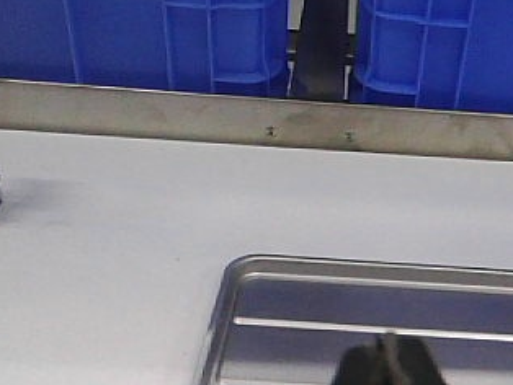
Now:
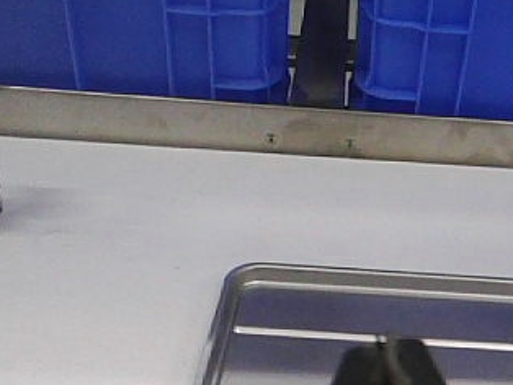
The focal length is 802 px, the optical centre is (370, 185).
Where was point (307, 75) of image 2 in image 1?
[307, 69]
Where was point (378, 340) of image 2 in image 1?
[378, 337]
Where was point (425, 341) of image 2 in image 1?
[425, 334]
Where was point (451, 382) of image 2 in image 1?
[451, 375]
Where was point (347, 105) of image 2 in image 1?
[346, 98]
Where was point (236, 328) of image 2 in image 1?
[236, 319]
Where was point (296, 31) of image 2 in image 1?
[295, 25]
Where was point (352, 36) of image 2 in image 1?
[351, 30]
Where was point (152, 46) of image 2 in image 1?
[152, 39]
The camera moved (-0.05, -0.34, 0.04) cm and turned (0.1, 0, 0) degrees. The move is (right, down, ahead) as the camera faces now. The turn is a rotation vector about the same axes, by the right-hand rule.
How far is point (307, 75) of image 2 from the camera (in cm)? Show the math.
In image 1: (307, 69)
Lens distortion: small
Without the rotation = (307, 69) rotated by (-0.1, 0, 0) degrees = (307, 70)
Disparity in y = 70 − 75 = -5 px, too small to triangulate
Depth by eye ≈ 61.4 cm
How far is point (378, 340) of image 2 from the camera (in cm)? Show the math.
In image 1: (378, 337)
Lens distortion: small
Without the rotation = (378, 337) rotated by (-0.1, 0, 0) degrees = (378, 338)
Disparity in y = 338 − 340 = -2 px, too small to triangulate
Depth by eye ≈ 40.2 cm
